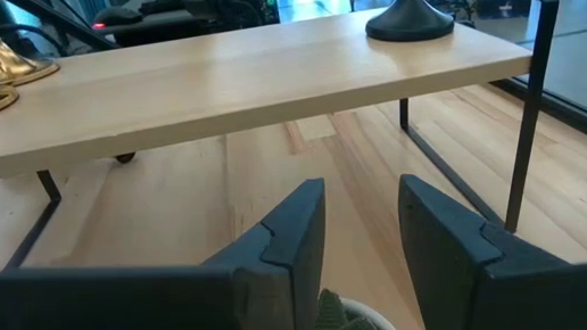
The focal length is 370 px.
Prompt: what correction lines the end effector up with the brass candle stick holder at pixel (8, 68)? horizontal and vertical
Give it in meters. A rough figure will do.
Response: 0.25 metres to the left, 0.00 metres up

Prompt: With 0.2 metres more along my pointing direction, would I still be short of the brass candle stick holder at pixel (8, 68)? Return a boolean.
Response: False

